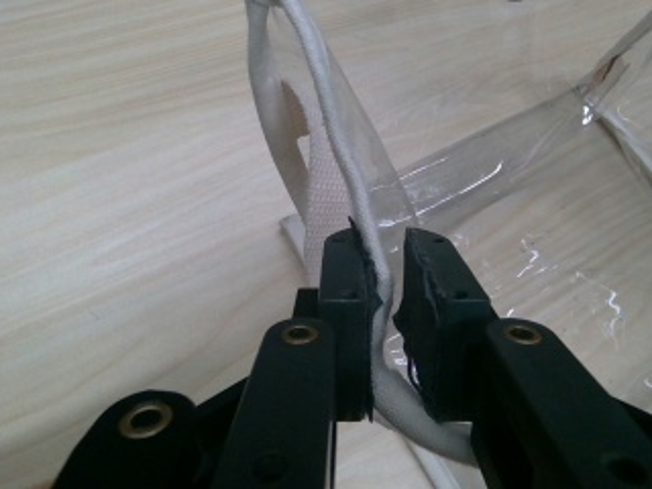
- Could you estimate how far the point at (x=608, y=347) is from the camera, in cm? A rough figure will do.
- 26 centimeters
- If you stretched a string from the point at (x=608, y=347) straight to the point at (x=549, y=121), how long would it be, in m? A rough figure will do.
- 0.16 meters
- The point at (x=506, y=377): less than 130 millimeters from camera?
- yes
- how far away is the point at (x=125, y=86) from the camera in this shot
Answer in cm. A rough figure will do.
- 27 centimeters
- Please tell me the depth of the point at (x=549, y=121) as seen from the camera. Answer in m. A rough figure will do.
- 0.30 meters
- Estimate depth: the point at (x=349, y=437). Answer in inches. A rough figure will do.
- 9 inches
